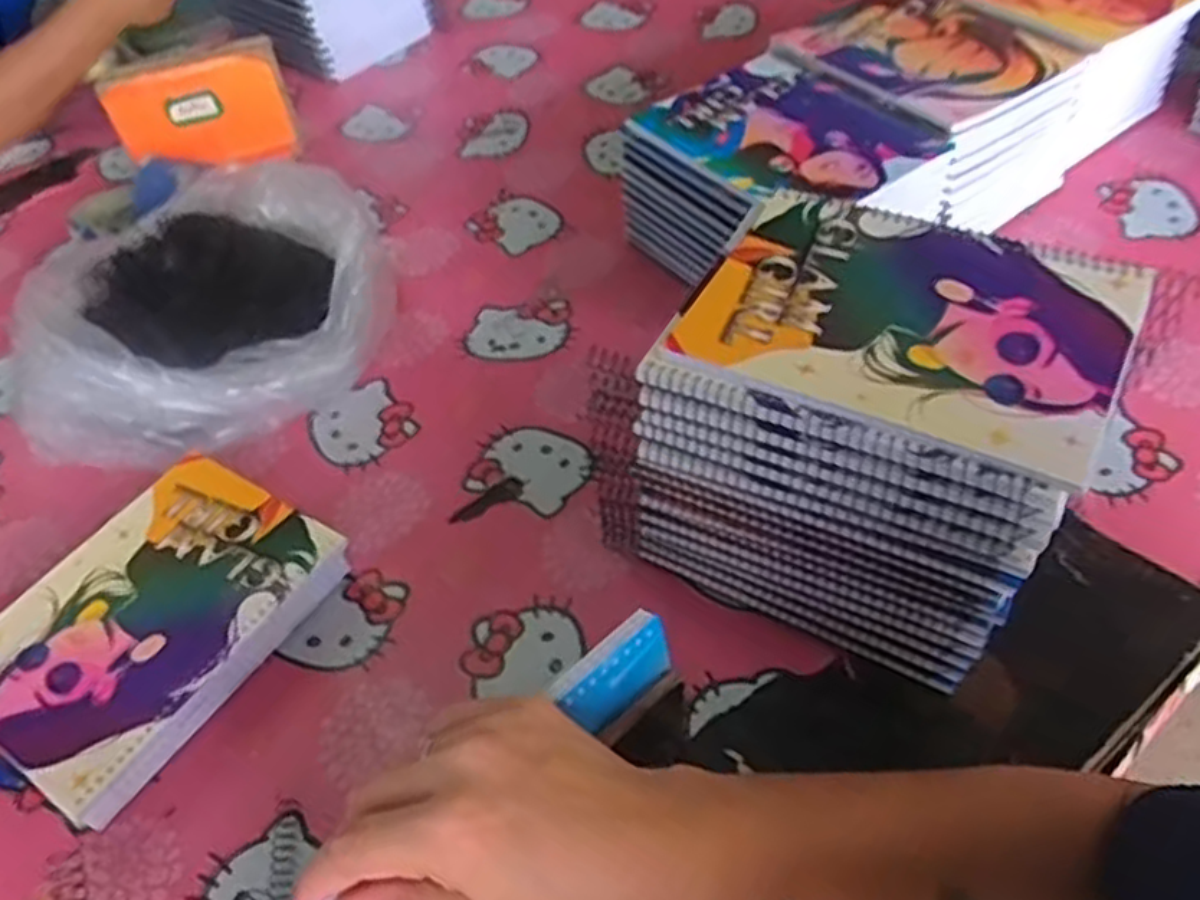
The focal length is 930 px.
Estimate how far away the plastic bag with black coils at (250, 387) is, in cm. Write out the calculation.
Endpoints: (9, 407), (383, 236)
True size: about 31.2 cm
Apparent size = sqrt((383 - 9)^2 + (407 - 236)^2) = 411 px
Distance = focal length * true size / apparent size = 930 * 31.2 / 411 = 70.6 cm
